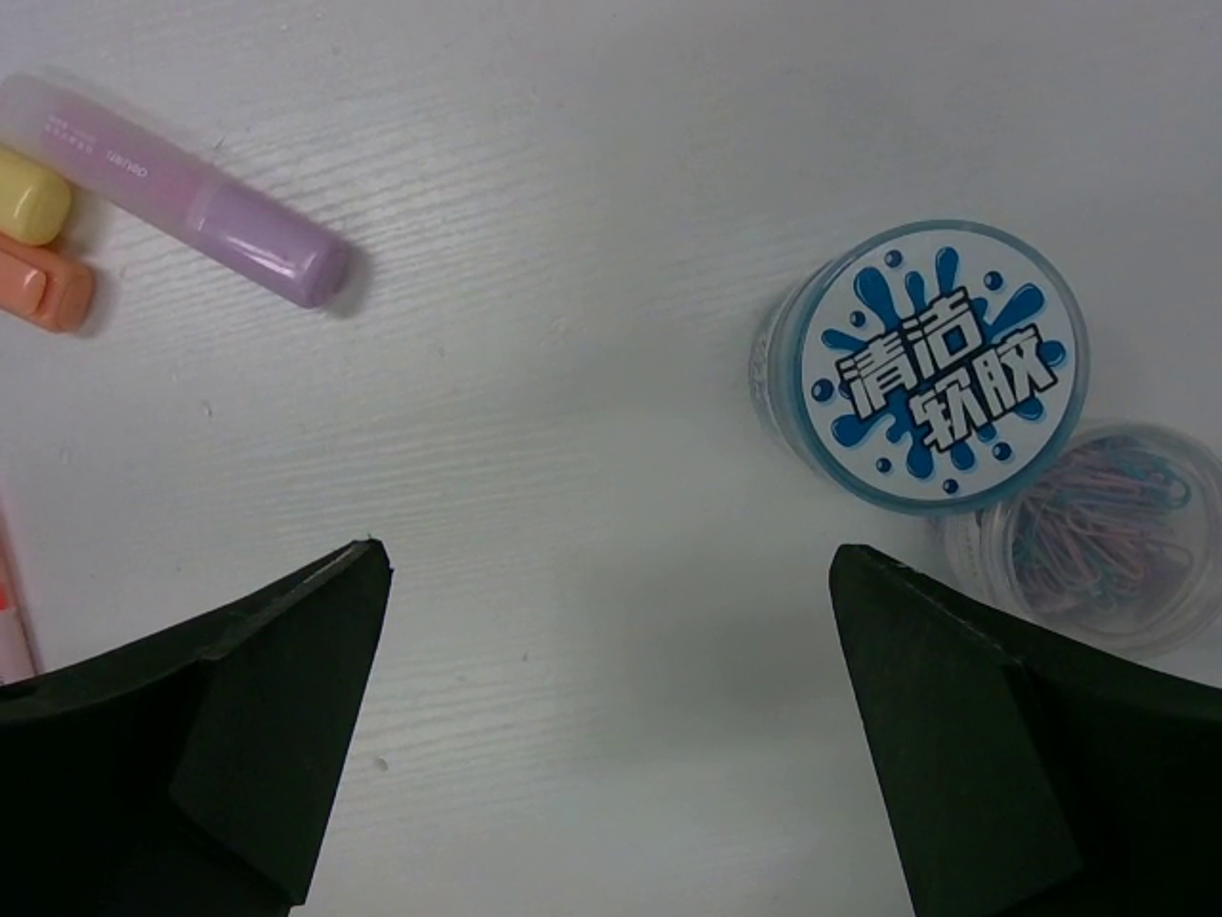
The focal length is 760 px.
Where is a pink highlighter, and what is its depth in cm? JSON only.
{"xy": [96, 148], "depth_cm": 22.3}
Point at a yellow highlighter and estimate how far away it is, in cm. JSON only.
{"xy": [35, 199], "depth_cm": 22.4}
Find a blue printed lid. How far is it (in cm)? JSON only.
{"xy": [944, 358], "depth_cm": 16.0}
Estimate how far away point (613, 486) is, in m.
0.24
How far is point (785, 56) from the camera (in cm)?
22.0
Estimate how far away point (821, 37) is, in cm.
21.9
